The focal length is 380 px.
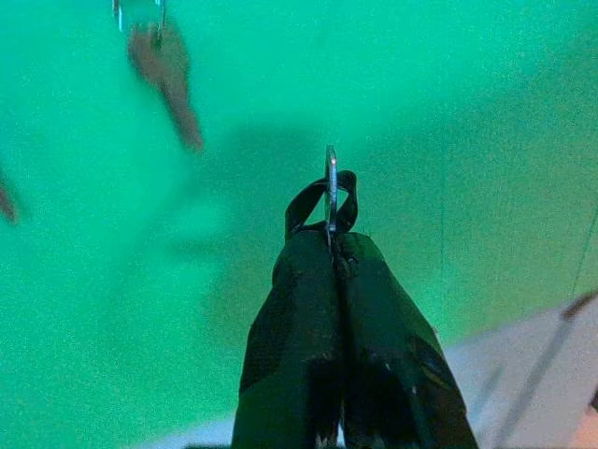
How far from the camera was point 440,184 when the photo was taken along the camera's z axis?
22.0cm

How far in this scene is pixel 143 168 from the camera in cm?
17.4

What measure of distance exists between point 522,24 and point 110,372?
30.3cm

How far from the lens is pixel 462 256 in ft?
0.847

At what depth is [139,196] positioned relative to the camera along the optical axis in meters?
0.181

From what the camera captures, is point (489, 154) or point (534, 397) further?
point (534, 397)

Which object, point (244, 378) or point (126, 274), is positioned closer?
point (244, 378)

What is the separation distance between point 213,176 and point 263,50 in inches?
2.43

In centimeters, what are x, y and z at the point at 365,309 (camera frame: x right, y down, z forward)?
(1.1, 1.5, 6.6)

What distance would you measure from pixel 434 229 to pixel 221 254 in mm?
131

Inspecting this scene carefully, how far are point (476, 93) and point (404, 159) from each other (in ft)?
0.159

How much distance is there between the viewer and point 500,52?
0.185m

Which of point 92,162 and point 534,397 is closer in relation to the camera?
point 92,162

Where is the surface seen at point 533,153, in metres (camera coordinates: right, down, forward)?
(0.137, -0.041, 0.224)

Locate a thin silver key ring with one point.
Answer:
(331, 192)

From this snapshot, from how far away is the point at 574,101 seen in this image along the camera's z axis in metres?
0.211

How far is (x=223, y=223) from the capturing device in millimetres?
198

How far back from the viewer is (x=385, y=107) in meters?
0.186
